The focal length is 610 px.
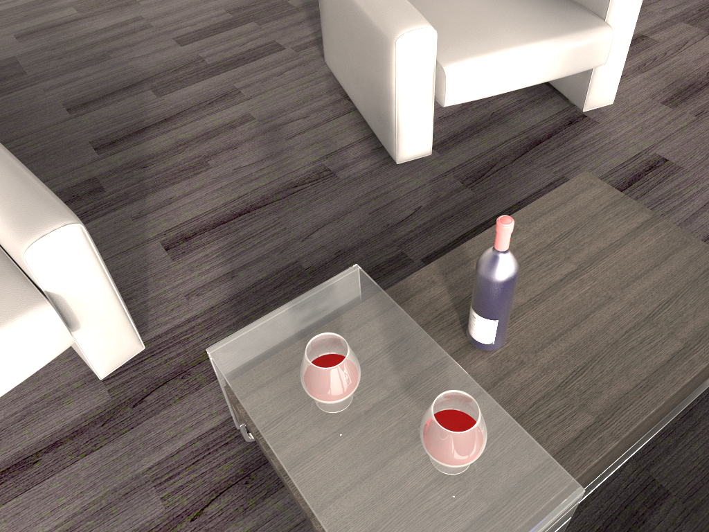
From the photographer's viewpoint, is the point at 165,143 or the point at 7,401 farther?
the point at 165,143

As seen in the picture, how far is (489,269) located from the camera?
1.21 meters

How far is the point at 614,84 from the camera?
2.34 metres

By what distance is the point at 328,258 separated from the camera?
1963 mm

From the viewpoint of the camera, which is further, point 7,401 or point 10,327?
point 7,401

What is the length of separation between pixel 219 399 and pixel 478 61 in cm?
130

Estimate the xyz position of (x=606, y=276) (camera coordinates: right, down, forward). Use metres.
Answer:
(0.62, 0.09, 1.52)

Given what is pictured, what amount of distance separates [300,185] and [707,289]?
4.33ft

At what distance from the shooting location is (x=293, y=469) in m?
1.11

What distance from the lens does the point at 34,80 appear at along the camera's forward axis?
2.86 m

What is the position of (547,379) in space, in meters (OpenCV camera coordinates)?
(0.42, 0.30, 1.33)

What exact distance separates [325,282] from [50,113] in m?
1.87

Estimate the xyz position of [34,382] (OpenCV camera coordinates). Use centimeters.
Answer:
(-88, 39, 169)

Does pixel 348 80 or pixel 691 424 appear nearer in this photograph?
pixel 691 424

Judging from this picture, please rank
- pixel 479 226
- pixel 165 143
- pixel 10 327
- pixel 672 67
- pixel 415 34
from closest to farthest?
pixel 10 327 < pixel 415 34 < pixel 479 226 < pixel 165 143 < pixel 672 67

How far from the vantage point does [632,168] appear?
7.19 ft

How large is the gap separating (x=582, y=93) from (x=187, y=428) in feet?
6.08

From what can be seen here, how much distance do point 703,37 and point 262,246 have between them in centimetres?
227

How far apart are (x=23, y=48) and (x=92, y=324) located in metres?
2.22

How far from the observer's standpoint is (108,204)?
2.21 m

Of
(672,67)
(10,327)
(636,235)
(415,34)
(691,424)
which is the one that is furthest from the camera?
(672,67)

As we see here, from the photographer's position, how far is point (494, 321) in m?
1.30

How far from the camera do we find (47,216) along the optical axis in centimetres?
136
